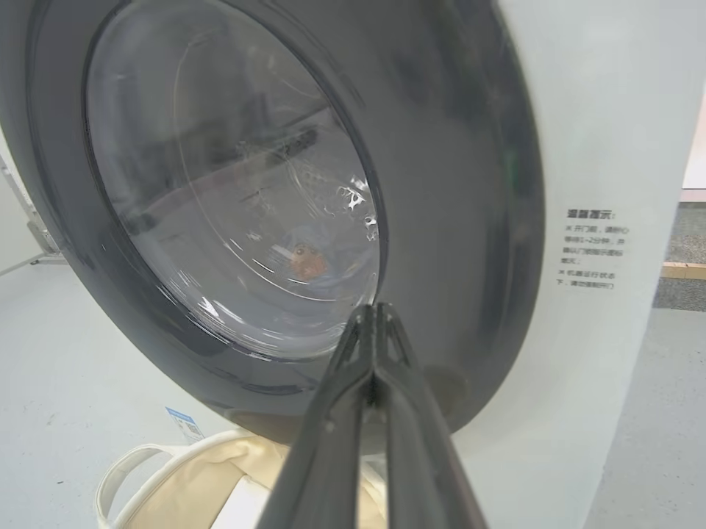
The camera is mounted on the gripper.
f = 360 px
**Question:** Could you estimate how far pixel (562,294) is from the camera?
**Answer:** Approx. 19.5 centimeters

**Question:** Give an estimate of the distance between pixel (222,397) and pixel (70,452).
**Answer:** Approx. 63.6 centimeters

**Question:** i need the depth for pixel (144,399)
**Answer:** Approx. 87.8 centimeters

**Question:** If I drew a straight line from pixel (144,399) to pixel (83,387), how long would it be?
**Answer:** Approx. 22.0 centimeters

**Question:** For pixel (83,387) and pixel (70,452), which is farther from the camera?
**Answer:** Pixel (83,387)

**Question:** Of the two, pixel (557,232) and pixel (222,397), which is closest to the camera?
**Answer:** Pixel (557,232)

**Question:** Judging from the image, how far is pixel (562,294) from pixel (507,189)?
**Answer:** Approx. 8.5 centimeters

